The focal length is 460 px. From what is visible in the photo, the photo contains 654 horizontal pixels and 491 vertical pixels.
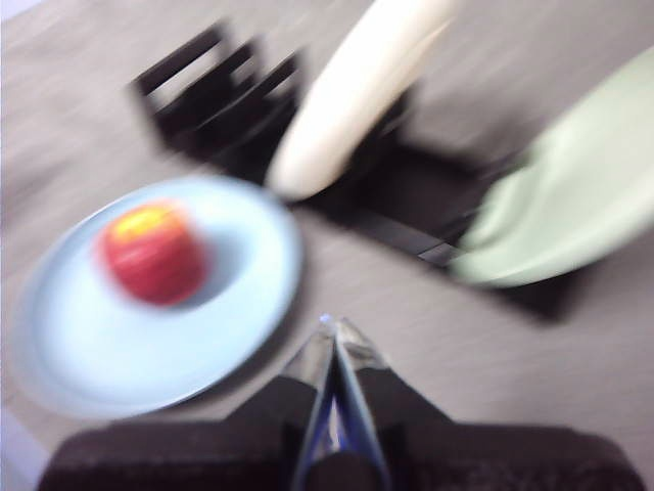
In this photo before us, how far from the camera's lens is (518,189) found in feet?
1.206

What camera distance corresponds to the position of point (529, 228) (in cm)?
32.0

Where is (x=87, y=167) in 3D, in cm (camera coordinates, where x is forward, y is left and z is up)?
(46.2, 24.7, 7.7)

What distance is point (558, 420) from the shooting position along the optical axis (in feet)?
0.933

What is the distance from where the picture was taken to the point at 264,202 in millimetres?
382

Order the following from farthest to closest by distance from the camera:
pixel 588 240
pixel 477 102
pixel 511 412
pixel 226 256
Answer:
1. pixel 477 102
2. pixel 226 256
3. pixel 511 412
4. pixel 588 240

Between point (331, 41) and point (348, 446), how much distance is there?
555 mm

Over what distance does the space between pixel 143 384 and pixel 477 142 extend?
0.353 meters

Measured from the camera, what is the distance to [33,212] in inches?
16.87

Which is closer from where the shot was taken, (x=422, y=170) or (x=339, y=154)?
(x=339, y=154)

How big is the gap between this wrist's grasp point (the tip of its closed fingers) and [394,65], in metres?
0.195

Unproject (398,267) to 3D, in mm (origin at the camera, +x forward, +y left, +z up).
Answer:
(362, -50, -18)

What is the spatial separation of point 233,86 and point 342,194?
6.96 inches

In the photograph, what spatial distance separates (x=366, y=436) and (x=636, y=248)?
356 mm

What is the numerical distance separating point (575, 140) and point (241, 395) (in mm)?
294

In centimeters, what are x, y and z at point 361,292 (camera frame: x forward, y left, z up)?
(35.1, -2.0, -3.7)

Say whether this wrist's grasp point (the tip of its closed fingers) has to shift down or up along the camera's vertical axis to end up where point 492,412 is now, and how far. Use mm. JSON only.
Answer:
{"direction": "down", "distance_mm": 80}

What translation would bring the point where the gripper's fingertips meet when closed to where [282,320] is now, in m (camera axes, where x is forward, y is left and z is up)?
(0.207, 0.039, -0.031)

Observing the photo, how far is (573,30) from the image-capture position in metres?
0.545

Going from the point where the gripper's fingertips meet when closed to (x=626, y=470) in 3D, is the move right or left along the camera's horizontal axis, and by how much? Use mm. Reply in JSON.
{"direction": "right", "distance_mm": 35}

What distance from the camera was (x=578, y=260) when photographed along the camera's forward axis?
0.232 meters

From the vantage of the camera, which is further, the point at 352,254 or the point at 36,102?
the point at 36,102

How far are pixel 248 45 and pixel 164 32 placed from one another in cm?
23.9

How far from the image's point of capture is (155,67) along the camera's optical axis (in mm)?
415

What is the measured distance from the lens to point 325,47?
0.566m

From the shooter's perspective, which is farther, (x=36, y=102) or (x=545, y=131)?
(x=36, y=102)

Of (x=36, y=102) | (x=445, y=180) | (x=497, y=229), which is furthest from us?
(x=36, y=102)
